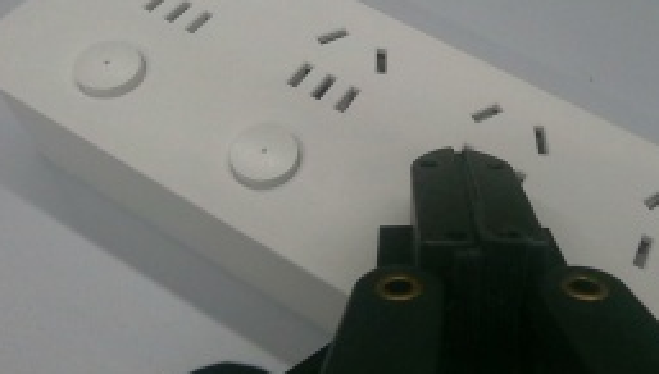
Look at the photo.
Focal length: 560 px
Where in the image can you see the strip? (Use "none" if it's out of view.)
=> (365, 113)
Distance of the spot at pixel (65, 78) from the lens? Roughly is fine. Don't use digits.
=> One hundred twenty-seven millimetres.
